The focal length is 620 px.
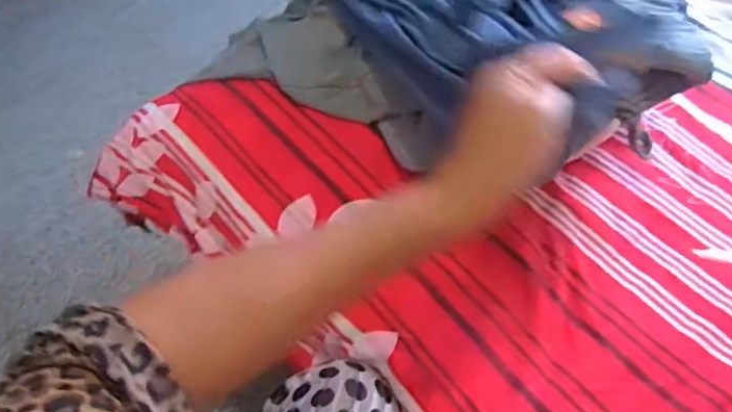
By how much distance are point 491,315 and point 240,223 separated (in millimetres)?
266

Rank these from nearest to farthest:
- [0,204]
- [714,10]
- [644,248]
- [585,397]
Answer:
[585,397] < [644,248] < [714,10] < [0,204]

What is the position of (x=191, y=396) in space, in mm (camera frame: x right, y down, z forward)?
(-96, 105, 329)

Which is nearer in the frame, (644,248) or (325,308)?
(325,308)

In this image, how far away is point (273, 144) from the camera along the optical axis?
661 millimetres

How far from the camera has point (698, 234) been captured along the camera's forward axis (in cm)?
58.9

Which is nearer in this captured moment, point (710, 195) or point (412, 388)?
point (412, 388)

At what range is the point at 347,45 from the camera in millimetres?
705

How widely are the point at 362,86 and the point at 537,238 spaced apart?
0.247m

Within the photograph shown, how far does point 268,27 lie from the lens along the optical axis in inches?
29.19

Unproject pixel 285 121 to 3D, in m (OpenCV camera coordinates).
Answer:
(-0.091, -0.092, 0.675)

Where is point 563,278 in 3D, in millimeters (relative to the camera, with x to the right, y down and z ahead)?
(166, 63, 562)

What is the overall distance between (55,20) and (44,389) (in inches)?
62.42

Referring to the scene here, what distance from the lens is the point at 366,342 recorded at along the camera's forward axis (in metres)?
0.553

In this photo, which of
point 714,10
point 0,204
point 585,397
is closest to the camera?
point 585,397

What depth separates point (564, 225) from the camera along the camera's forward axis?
0.587 meters

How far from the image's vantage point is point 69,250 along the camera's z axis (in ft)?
3.823

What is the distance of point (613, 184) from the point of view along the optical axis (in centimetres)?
61.2

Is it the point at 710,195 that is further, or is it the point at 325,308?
the point at 710,195

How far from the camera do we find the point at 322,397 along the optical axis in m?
0.516

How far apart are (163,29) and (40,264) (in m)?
0.894

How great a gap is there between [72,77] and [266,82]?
1.031 meters

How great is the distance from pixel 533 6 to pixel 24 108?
1362mm
